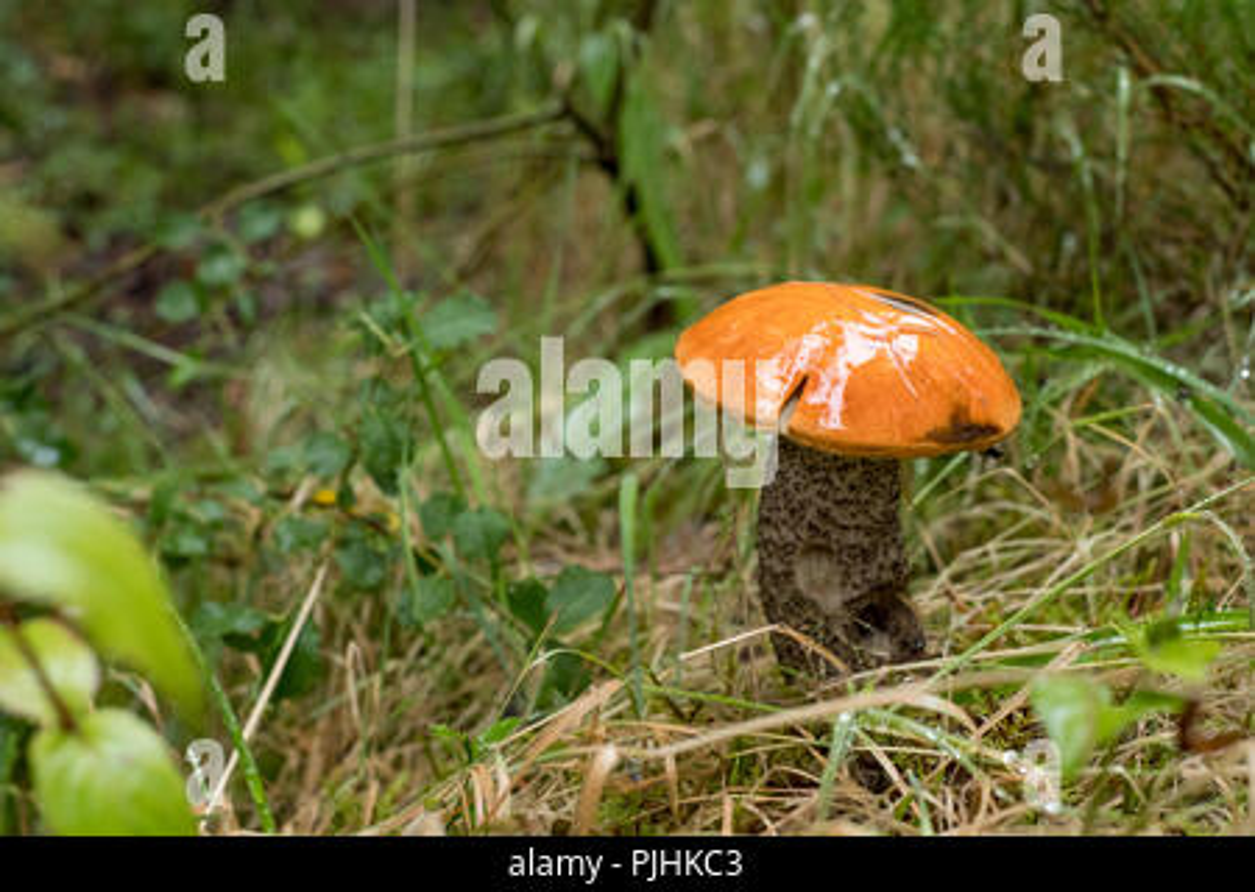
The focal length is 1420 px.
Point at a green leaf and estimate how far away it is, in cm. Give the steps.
Pixel: (110, 779)
Edge pixels: (32, 756), (188, 806)
Apparent size = sqrt((188 - 32)^2 + (806 - 756)^2) = 164 px
True size ≈ 3.3 cm
Distance = focal length * true size / apparent size = 1420 * 3.3 / 164 = 28.6 cm
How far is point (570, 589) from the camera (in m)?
0.488
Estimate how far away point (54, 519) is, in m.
0.250
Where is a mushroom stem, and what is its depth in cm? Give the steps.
Pixel: (835, 561)
Edge pixels: (815, 450), (854, 670)
Apparent size = sqrt((854 - 815)^2 + (670 - 450)^2) = 223 px
True size ≈ 6.9 cm
Distance = focal length * true size / apparent size = 1420 * 6.9 / 223 = 43.9 cm
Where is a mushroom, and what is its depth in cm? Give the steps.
Pixel: (843, 447)
Edge pixels: (843, 285), (846, 670)
Apparent size = sqrt((846 - 843)^2 + (670 - 285)^2) = 385 px
True size ≈ 10.8 cm
Distance = focal length * true size / apparent size = 1420 * 10.8 / 385 = 39.8 cm
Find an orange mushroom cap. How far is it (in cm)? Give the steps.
Pixel: (852, 372)
Edge pixels: (681, 338), (1019, 402)
Apparent size = sqrt((1019 - 681)^2 + (402 - 338)^2) = 344 px
True size ≈ 9.4 cm
Distance = focal length * true size / apparent size = 1420 * 9.4 / 344 = 38.8 cm
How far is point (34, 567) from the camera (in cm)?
24.8
